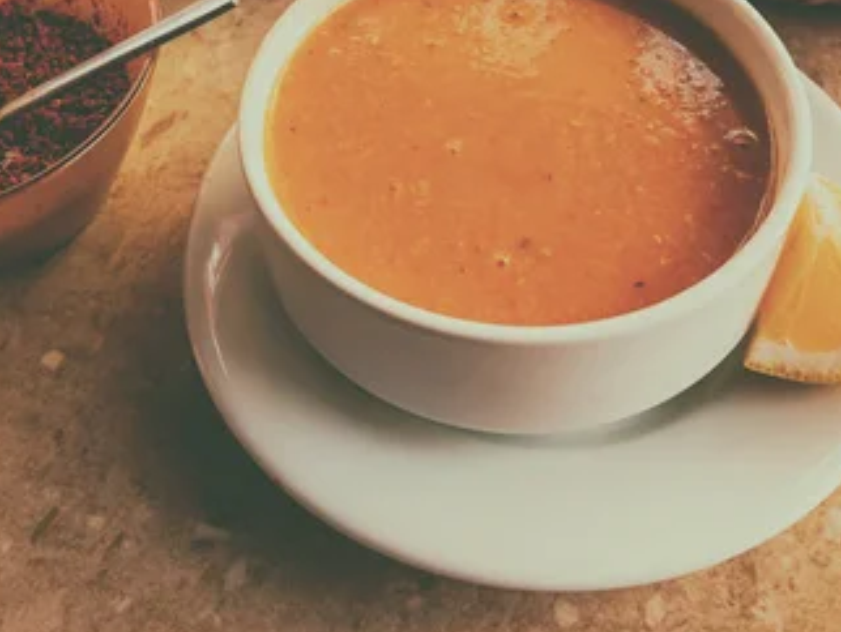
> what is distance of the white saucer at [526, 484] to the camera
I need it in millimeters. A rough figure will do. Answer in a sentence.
The white saucer at [526, 484] sits about 318 mm away.
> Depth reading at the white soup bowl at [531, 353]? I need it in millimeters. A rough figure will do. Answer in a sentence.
It's 298 mm away.
